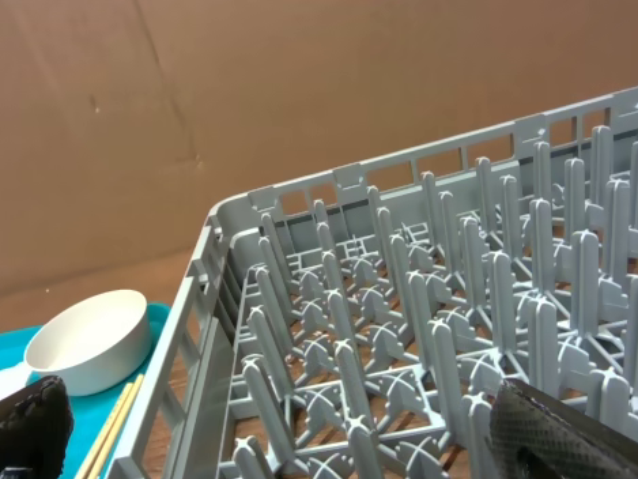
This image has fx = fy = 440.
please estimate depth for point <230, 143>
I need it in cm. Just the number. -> 57.3
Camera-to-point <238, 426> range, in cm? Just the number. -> 32.1
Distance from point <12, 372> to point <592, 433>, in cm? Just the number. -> 46.9
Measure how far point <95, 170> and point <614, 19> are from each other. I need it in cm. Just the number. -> 66.0
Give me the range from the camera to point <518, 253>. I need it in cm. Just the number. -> 39.8
